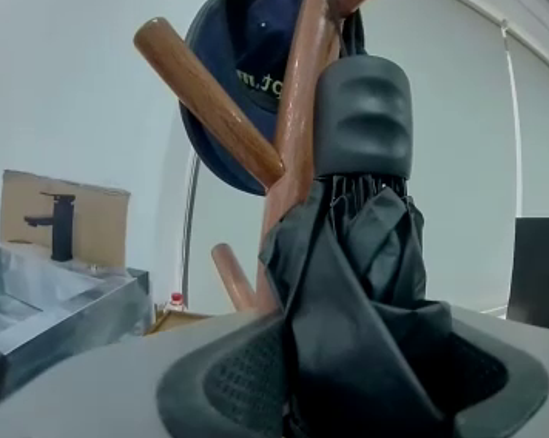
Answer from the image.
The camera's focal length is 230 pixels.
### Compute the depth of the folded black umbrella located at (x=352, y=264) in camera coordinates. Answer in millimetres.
77 millimetres, roughly.

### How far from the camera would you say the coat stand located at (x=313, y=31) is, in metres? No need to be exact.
Estimated at 0.12 metres.

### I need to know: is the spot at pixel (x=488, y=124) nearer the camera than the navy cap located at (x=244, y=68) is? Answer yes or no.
no

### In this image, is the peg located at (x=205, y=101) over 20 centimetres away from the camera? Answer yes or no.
no

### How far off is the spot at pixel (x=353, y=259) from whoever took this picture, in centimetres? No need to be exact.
The depth is 8 centimetres.

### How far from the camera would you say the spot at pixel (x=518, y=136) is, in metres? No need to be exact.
Around 0.94 metres.

